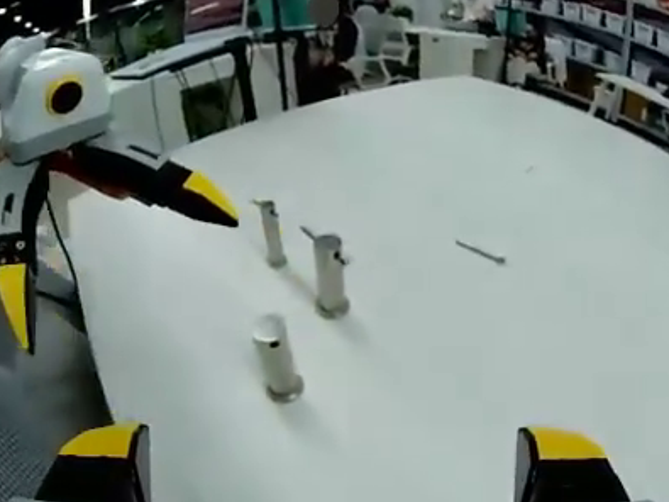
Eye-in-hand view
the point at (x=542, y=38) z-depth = 3.272 m
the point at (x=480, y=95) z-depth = 0.829 m
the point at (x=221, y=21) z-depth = 0.683 m
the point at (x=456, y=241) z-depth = 0.342 m
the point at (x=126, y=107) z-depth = 1.786 m
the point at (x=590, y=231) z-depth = 0.352 m
